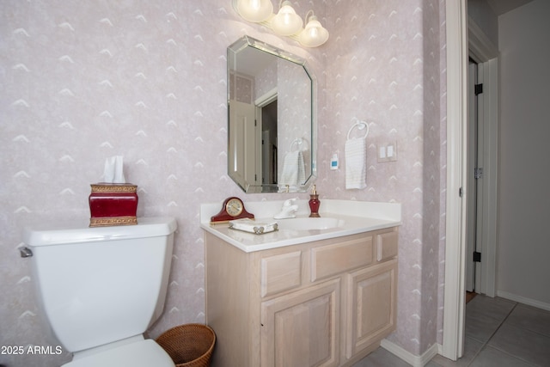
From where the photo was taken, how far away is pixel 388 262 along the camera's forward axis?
51.4 inches

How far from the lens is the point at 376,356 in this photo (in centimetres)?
135

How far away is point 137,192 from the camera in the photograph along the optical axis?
43.2 inches

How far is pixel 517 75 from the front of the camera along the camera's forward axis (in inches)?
77.5

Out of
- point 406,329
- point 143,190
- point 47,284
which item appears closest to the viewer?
point 47,284

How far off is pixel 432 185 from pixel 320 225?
69 centimetres

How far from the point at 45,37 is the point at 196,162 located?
75 centimetres

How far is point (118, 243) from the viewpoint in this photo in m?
0.84

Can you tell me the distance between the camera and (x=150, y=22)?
112 cm

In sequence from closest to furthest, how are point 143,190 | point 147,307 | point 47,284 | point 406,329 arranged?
point 47,284 < point 147,307 < point 143,190 < point 406,329

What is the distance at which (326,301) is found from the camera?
3.38ft

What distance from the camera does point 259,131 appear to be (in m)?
1.47

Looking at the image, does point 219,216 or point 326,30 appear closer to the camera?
point 219,216

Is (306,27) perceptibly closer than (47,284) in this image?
No

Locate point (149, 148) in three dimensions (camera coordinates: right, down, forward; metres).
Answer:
(-0.61, -0.17, 1.12)

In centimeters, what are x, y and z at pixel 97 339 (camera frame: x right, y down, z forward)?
(-65, 57, 84)

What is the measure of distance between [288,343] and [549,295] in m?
2.31

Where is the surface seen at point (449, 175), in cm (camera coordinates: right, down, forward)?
(101, -4, 133)

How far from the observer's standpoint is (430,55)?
4.31 ft

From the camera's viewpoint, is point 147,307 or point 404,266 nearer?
point 147,307

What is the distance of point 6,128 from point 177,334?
1131mm

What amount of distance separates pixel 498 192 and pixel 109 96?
2.96 meters

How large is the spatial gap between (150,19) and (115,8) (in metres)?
0.14
